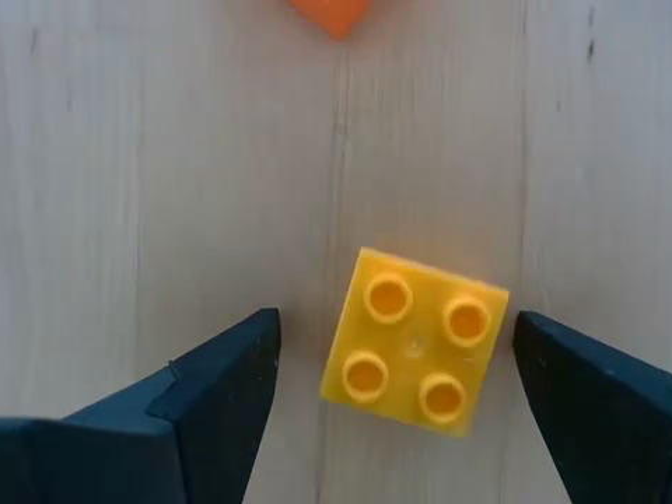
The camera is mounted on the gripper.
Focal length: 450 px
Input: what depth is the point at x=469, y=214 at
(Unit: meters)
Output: 0.109
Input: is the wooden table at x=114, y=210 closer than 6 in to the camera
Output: Yes
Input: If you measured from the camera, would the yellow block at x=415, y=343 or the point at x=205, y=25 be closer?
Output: yellow block at x=415, y=343
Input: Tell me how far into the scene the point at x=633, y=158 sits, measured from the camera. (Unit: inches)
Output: 4.2
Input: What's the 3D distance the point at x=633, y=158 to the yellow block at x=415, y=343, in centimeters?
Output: 7.2
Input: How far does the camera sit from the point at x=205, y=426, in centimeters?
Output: 6.9
